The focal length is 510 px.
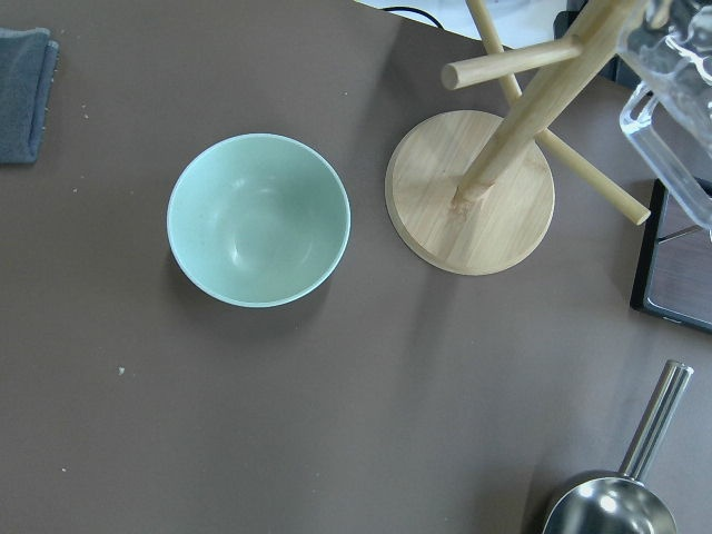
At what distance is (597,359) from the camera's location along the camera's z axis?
43.7cm

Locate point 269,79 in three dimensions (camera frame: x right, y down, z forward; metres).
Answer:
(-0.079, -0.168, 0.466)

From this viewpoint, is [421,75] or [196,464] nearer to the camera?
[196,464]

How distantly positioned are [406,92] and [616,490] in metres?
0.369

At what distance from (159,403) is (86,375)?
2.43 inches

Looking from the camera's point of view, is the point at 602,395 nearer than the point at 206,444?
No

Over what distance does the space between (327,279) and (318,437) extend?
12.7 centimetres

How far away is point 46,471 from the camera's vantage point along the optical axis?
387mm

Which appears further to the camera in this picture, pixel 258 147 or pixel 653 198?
pixel 653 198

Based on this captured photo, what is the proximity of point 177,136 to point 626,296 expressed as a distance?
1.369 feet

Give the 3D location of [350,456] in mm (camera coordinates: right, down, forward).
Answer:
(-5, 151, 406)

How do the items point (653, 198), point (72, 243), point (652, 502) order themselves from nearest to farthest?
1. point (652, 502)
2. point (72, 243)
3. point (653, 198)

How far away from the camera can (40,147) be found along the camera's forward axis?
17.24 inches

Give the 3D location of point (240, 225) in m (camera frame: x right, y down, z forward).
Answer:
(-0.096, -0.033, 0.424)

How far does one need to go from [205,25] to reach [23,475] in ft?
1.329

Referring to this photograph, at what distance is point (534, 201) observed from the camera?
45.0cm

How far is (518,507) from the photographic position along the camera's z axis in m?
0.408

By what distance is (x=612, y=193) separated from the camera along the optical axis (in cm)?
29.0

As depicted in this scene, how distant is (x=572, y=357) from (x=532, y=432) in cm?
7.2

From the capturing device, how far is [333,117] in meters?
0.463

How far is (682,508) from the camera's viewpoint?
1.364ft

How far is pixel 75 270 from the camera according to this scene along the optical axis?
0.419 metres

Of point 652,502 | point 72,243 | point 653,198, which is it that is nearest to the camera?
point 652,502
